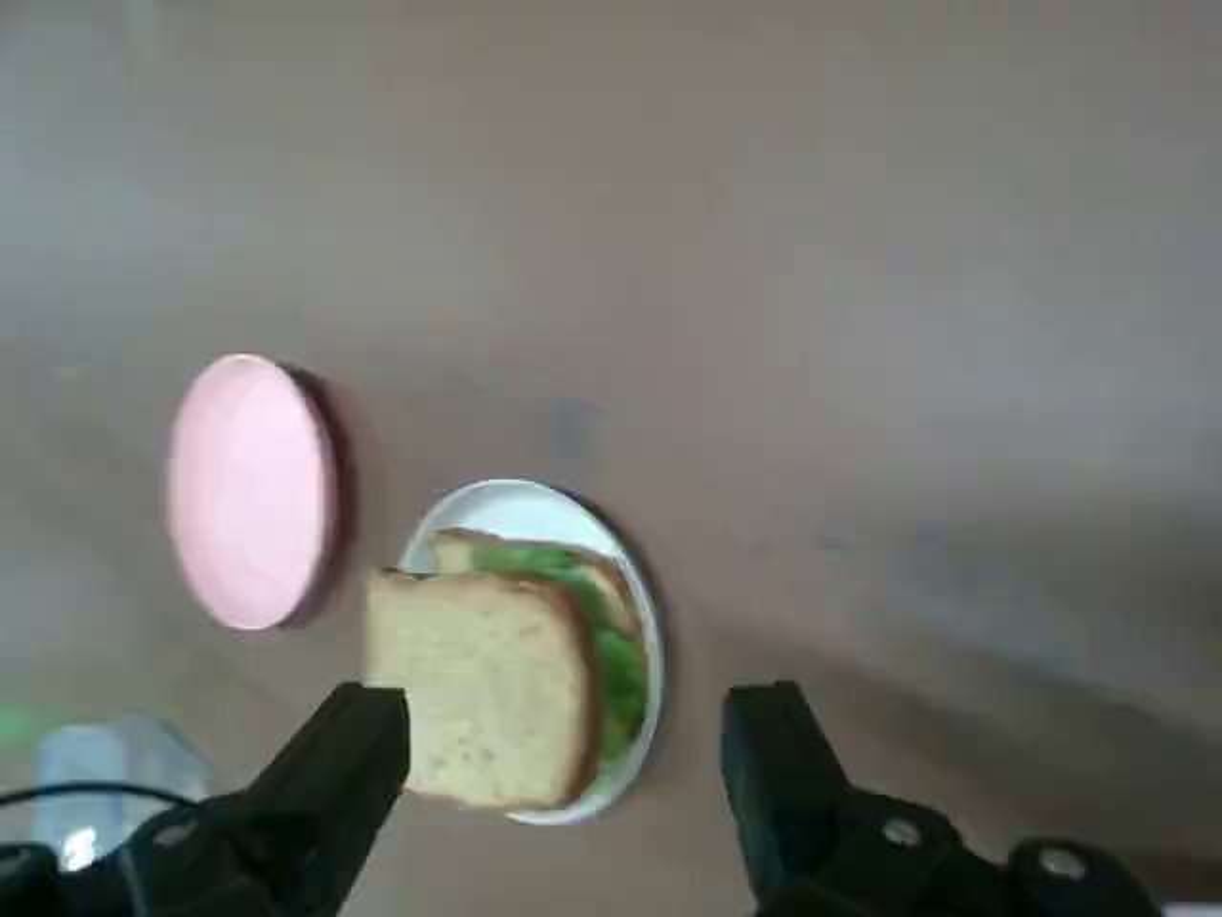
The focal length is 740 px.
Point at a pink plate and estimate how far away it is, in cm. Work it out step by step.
Position in the image: (252, 476)
Endpoints: (251, 356), (251, 629)
Apparent span = 629 - 356 = 273 px
True span: about 19.6 cm
Distance = focal length * true span / apparent span = 740 * 19.6 / 273 = 53.1 cm
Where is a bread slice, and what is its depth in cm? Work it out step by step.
Position in the image: (489, 654)
Endpoints: (484, 574), (484, 807)
Apparent span = 807 - 574 = 233 px
True span: about 10.7 cm
Distance = focal length * true span / apparent span = 740 * 10.7 / 233 = 34.0 cm
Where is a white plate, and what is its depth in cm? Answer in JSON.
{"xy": [531, 511], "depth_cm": 40.4}
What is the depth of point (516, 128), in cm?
41.5
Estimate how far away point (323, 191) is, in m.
0.52
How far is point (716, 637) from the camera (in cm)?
35.0
